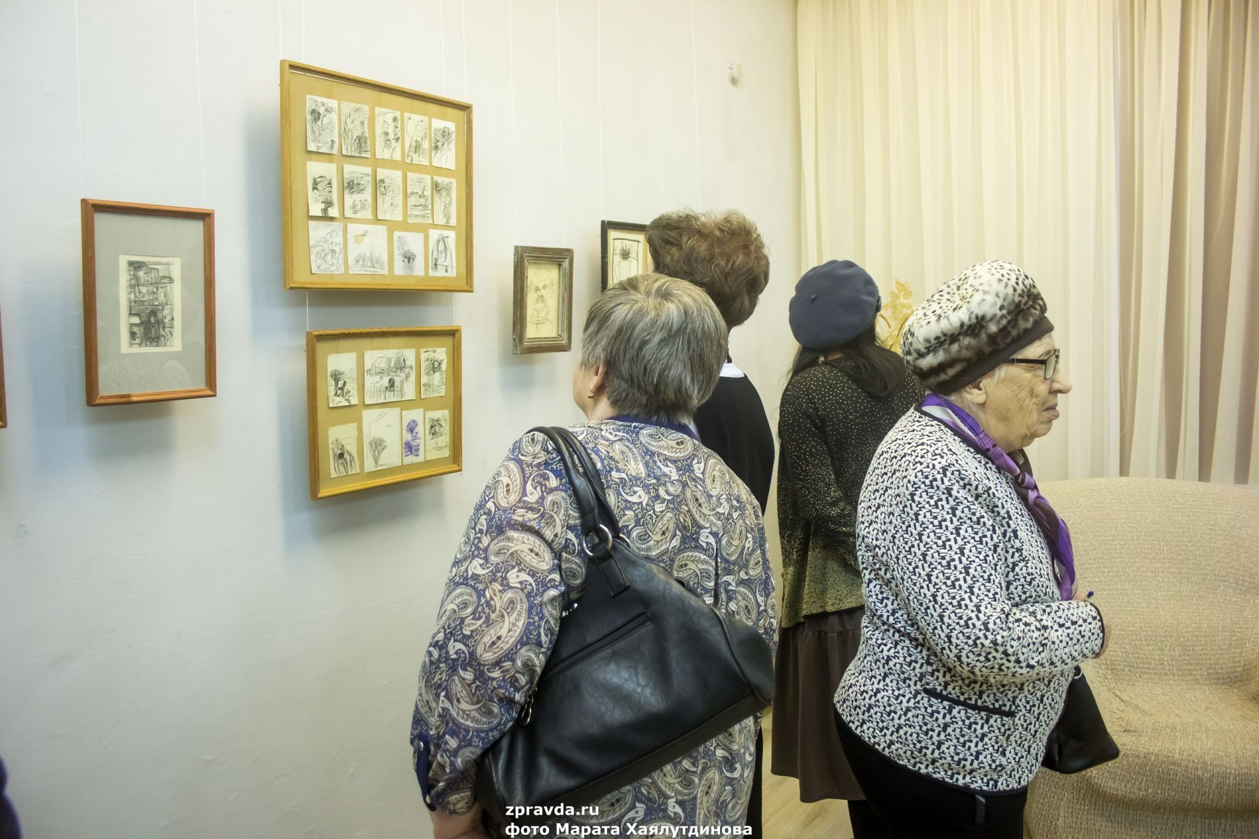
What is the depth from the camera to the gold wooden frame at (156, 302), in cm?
154.7
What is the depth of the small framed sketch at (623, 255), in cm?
271.7
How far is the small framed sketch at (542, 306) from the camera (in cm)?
246.3
